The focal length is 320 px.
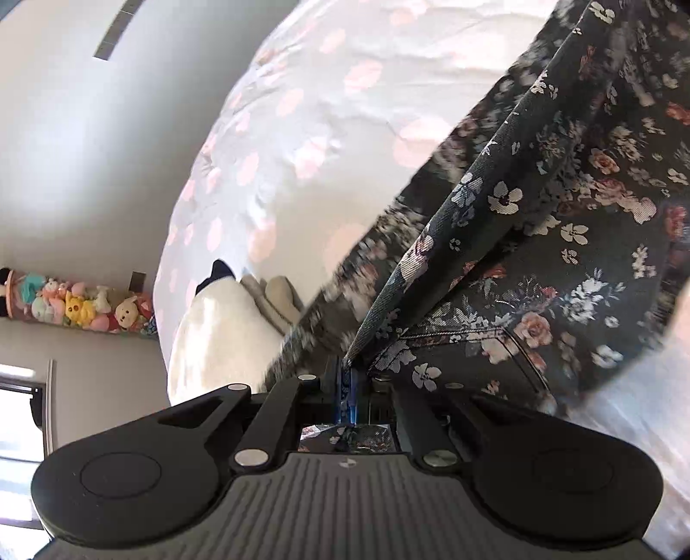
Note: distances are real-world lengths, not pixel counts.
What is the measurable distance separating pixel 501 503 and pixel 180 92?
5.472ft

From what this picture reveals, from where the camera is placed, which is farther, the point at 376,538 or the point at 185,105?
the point at 185,105

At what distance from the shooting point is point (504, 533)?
38 mm

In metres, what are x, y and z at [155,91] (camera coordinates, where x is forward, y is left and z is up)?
(1.089, 0.878, 0.901)

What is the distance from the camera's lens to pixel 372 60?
38.2 cm

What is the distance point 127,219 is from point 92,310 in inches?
20.51

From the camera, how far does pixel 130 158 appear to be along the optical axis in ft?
3.972

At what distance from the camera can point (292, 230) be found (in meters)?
0.423

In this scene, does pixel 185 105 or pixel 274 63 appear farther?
pixel 185 105

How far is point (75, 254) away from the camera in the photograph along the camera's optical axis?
1.265 metres

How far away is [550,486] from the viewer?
44mm

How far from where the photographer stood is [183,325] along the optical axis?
1.262ft

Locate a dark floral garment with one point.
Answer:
(561,206)

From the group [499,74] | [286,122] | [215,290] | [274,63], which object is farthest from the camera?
[274,63]

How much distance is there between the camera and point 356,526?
0.043 m

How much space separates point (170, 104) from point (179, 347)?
136.7 centimetres

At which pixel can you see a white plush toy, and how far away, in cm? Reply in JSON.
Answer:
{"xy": [216, 327], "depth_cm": 34.0}

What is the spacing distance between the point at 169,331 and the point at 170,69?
121.3 cm

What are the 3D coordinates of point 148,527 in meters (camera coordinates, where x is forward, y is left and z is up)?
(0.035, 0.033, -0.040)
